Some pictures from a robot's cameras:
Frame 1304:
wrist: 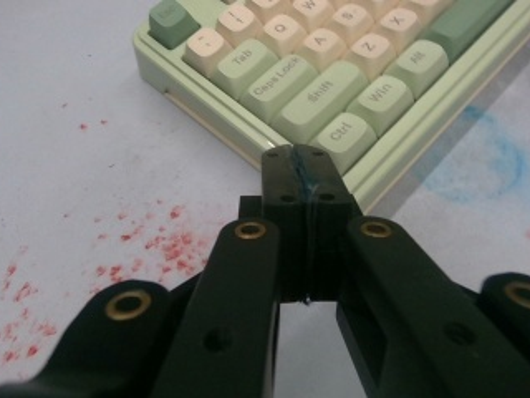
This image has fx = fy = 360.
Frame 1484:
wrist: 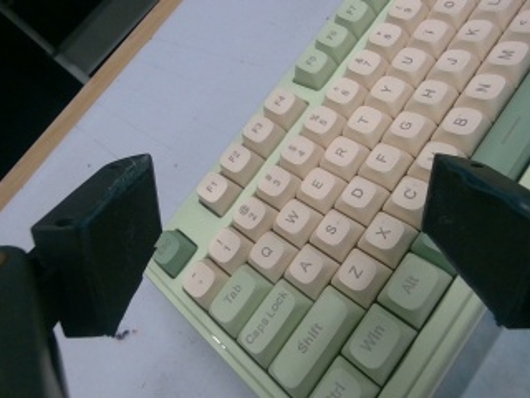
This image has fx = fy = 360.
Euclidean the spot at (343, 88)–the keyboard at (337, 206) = 0.061 m.
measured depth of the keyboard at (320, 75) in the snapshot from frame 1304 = 0.145 m.
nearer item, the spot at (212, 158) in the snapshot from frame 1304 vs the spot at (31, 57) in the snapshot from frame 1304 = The spot at (212, 158) in the snapshot from frame 1304.
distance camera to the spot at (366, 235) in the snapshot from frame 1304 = 0.076 m.
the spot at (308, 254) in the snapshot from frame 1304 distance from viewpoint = 0.087 m.
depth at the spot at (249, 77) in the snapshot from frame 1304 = 0.152 m.
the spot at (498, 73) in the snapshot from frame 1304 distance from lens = 0.165 m.
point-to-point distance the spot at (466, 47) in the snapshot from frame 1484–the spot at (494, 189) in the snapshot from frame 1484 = 0.118 m.
